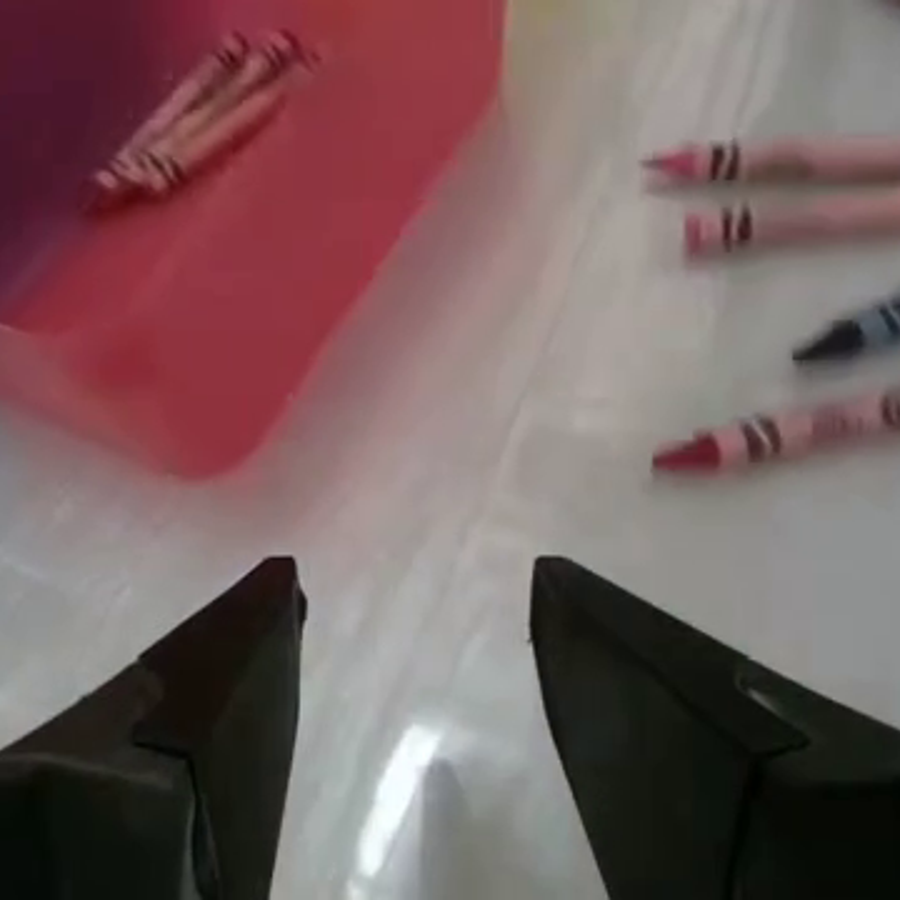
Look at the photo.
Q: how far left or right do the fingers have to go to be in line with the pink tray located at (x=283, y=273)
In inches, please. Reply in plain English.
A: Maybe 1.0 inches to the left.
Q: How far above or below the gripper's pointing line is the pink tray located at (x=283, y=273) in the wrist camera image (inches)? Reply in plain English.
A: Estimate: 1.2 inches up.
